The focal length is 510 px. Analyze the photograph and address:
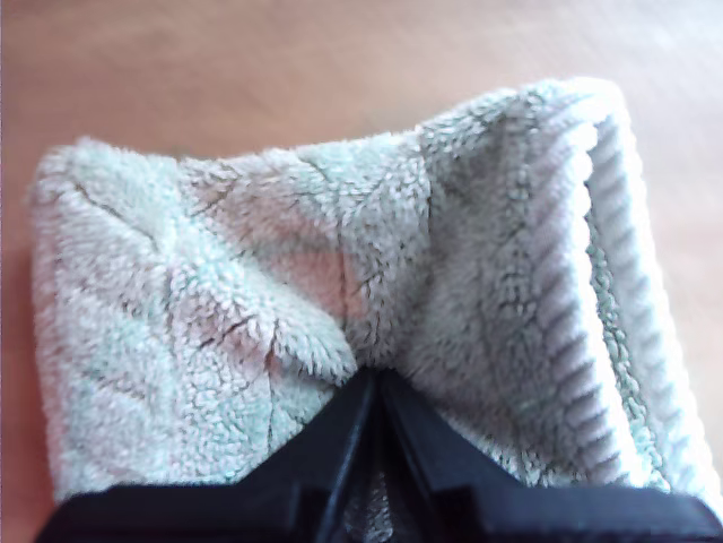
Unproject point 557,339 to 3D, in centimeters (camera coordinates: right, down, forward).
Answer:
(3.6, 1.2, 9.7)

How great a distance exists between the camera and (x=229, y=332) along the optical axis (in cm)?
11.2

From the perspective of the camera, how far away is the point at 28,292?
0.133 meters

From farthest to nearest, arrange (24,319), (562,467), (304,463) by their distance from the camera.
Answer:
1. (24,319)
2. (562,467)
3. (304,463)

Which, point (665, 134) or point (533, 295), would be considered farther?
point (665, 134)

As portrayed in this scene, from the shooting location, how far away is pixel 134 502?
0.055m

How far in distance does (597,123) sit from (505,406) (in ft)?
0.195

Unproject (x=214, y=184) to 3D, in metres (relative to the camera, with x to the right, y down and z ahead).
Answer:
(-0.035, -0.020, 0.117)

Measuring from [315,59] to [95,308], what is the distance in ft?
0.282

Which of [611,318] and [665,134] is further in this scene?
[665,134]

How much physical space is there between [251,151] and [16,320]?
0.075m

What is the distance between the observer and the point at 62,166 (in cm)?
11.0

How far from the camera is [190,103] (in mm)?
139

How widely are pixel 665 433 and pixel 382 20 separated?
0.409ft

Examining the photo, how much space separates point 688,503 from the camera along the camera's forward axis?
5.5 cm

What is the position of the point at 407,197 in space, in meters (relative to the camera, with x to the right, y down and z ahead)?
(0.008, -0.017, 0.111)

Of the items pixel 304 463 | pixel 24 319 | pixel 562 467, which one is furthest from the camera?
pixel 24 319

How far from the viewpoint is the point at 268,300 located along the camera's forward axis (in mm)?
115

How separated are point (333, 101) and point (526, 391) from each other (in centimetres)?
9.1

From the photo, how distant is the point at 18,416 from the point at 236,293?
7.0 centimetres

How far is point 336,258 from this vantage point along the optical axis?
11.4 centimetres

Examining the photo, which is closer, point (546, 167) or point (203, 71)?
point (546, 167)

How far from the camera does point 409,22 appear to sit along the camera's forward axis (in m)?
0.144
